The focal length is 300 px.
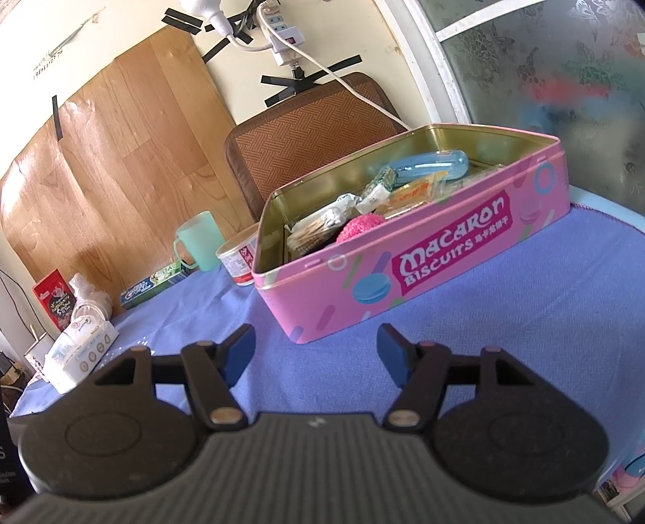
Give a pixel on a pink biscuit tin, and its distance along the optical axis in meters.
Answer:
(403, 274), 0.210 meters

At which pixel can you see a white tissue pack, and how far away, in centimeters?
(81, 353), 36.0 centimeters

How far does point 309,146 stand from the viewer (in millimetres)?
574

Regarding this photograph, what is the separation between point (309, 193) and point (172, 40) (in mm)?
475

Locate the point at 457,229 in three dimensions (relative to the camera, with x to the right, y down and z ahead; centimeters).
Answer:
(10.4, -2.0, 19.7)

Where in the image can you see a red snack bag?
(55, 296)

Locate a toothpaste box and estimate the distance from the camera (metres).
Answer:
(155, 284), 0.590 metres

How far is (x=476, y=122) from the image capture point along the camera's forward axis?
0.53m

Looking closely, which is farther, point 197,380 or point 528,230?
point 528,230

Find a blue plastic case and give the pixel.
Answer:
[431,165]

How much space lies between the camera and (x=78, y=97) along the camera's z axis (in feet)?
1.55

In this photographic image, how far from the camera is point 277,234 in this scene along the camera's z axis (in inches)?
14.85

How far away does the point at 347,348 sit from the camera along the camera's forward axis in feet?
0.68

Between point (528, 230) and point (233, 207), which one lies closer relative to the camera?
point (528, 230)

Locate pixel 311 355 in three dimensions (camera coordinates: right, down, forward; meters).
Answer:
(-0.001, 0.074, 0.218)

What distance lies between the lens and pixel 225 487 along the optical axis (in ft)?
0.11

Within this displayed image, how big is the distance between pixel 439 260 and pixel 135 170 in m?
0.64

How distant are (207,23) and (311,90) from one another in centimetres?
29.0

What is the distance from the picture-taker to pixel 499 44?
32.9cm

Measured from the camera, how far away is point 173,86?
0.51 meters

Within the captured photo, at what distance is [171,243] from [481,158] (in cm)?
64.0

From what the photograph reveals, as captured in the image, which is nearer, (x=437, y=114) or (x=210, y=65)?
(x=210, y=65)

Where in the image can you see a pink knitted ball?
(357, 226)
